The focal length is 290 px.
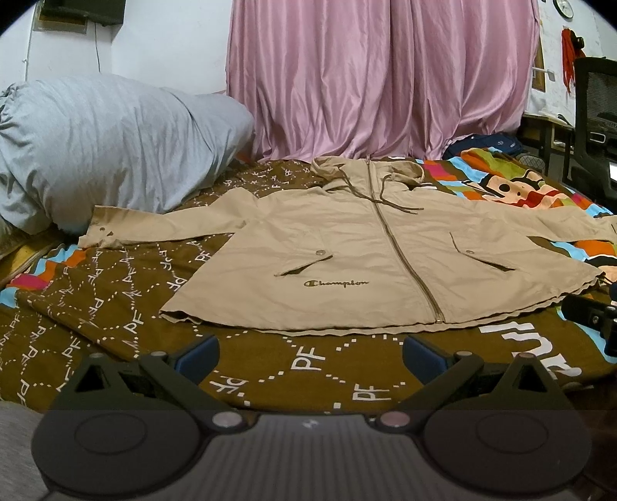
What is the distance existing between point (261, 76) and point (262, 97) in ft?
0.356

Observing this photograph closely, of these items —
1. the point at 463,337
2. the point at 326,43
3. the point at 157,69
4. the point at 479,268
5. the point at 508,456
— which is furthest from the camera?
the point at 157,69

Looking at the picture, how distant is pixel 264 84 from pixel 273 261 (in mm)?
1135

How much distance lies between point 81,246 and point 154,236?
0.203 m

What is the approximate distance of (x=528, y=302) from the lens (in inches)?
9.87

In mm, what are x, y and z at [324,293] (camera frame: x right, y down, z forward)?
(14, 27, 309)

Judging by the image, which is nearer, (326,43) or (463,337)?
(463,337)

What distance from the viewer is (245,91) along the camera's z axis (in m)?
1.194

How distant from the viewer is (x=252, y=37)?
3.362 ft

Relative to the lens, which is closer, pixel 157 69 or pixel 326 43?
pixel 326 43

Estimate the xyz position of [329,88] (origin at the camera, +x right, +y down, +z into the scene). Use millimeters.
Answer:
(73, -736, 1018)

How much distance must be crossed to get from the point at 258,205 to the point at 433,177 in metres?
0.617

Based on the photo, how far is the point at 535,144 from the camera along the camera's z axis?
1053 mm

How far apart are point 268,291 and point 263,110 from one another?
120.6 cm

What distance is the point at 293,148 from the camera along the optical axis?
1233 millimetres

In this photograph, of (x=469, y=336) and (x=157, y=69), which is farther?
(x=157, y=69)

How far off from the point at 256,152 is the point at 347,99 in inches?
21.26

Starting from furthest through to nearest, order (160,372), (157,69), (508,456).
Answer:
1. (157,69)
2. (160,372)
3. (508,456)

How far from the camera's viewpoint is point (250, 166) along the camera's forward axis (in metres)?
1.109

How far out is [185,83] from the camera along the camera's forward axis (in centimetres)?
120.1

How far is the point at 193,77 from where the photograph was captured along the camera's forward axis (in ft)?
3.891

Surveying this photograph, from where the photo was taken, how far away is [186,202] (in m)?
0.738

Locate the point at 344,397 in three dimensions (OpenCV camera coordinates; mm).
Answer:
(23, 90, 185)
